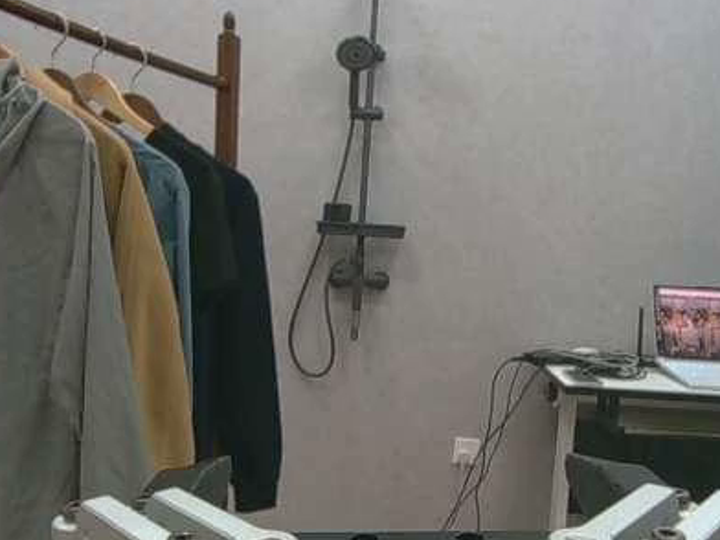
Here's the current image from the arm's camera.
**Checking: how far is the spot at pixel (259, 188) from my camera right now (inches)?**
Around 93.9 in.

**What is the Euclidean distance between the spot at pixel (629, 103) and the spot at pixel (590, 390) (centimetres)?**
Approximately 100.5 cm.

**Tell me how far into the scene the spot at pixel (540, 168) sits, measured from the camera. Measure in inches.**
Depth: 92.5 in.

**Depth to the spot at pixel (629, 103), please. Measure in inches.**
Its depth is about 91.6 in.

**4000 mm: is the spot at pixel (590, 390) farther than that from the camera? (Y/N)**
N

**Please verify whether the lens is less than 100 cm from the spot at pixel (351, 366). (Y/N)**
N

